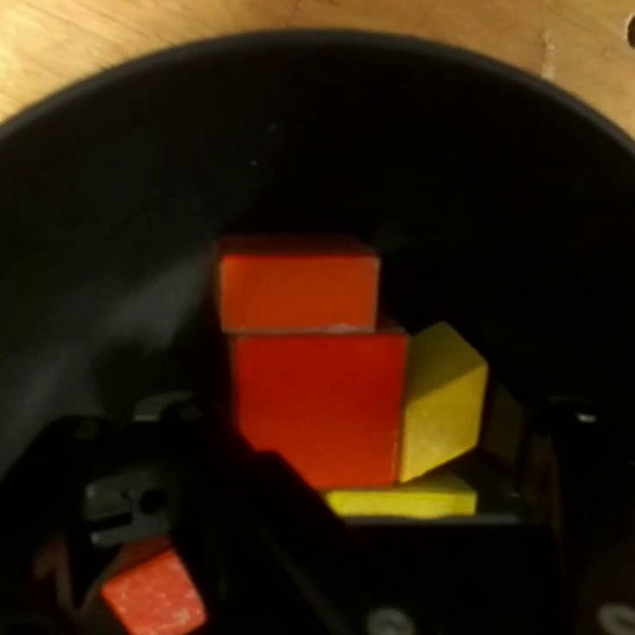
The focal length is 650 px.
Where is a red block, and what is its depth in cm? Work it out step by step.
Location: (319, 382)
Opposite edges: (234, 414), (400, 406)
Size in pixels = √((400 − 234)² + (414 − 406)²) = 166 px
Physical size ≈ 3.6 cm
Depth = focal length × physical size / size in pixels = 650 × 3.6 / 166 = 14.1 cm
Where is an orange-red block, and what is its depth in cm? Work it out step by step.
Location: (295, 285)
Opposite edges: (217, 283), (377, 283)
Size in pixels = 377 − 217 = 160 px
Physical size ≈ 3.3 cm
Depth = focal length × physical size / size in pixels = 650 × 3.3 / 160 = 13.4 cm
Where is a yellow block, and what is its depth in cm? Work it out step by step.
Location: (444, 389)
Opposite edges: (438, 465), (451, 328)
Size in pixels = √((451 − 438)² + (465 − 328)²) = 138 px
Physical size ≈ 3.2 cm
Depth = focal length × physical size / size in pixels = 650 × 3.2 / 138 = 15.1 cm
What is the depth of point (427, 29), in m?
0.152
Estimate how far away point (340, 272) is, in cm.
13.3
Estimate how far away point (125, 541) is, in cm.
11.7
